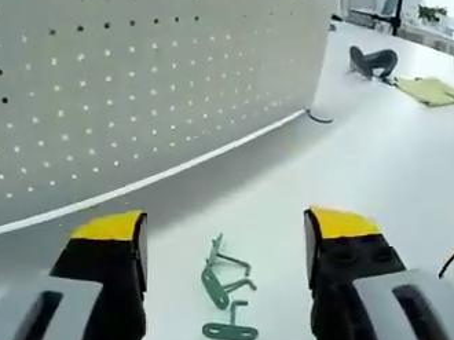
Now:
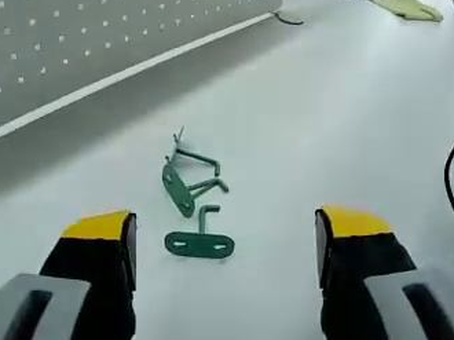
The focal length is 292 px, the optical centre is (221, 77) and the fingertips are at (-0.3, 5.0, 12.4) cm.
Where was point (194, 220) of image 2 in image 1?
[227, 312]
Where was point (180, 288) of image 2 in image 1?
out of view
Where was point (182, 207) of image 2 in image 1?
[217, 302]
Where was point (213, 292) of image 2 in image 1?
out of view
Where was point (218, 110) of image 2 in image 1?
[250, 216]
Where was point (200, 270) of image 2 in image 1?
out of view
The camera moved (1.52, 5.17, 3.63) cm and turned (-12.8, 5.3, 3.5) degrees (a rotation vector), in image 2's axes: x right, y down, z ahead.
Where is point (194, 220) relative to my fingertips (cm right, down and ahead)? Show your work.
Match in image 1: (227, 312)
Lens distortion: too large to triangulate
Depth by eye: about 19.3 cm
Right of the camera: about -1.9 cm
Down from the camera: about 10.4 cm
From the fingertips = (right, down, depth) - fingertips = (-1.9, 10.4, 19.3) - (-0.3, 5.0, 12.4) = (-1.6, 5.4, 6.9) cm
Between the fingers? no
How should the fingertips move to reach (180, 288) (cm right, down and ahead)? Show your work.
Match in image 1: out of view, so can't triangulate
Depth by eye: about 14.7 cm
Right of the camera: about -2.5 cm
Down from the camera: about 13.3 cm
From the fingertips = (right, down, depth) - fingertips = (-2.5, 13.3, 14.7) - (-0.3, 5.0, 12.4) = (-2.2, 8.3, 2.3) cm
Between the fingers? no
